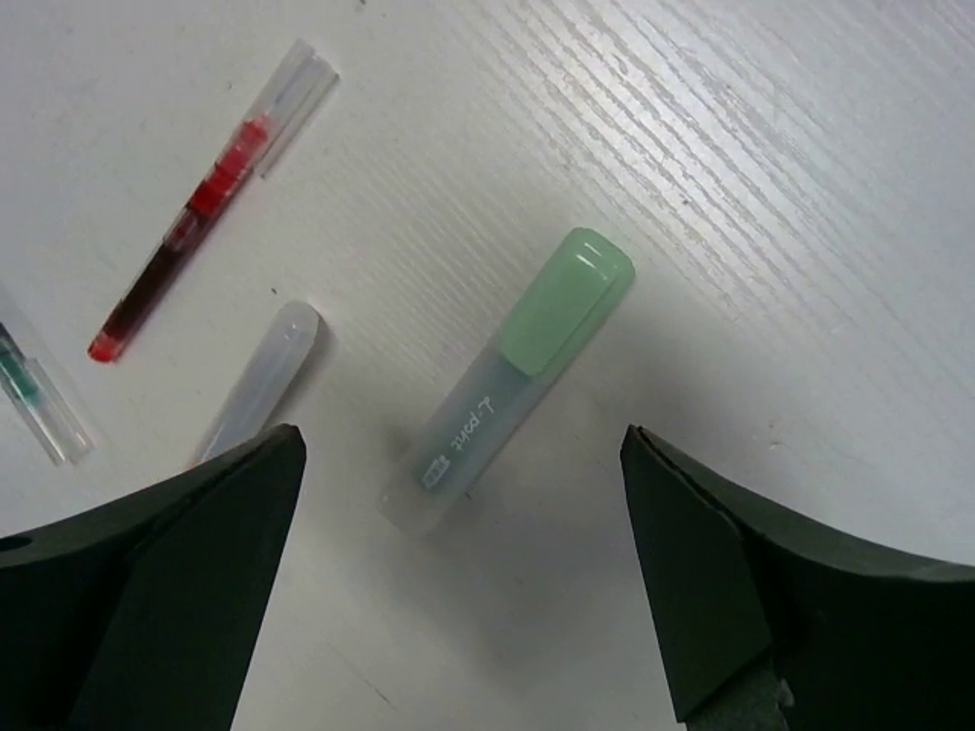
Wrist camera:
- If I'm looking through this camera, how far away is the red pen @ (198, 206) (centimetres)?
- 20.3 centimeters.
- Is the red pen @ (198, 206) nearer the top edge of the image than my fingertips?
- Yes.
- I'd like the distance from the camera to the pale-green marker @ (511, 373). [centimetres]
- 18.5 centimeters.
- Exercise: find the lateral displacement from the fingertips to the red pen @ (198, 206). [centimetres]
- Left 9.3 centimeters.
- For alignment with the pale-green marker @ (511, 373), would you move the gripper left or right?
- Right.
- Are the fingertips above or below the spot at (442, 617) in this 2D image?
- Above.
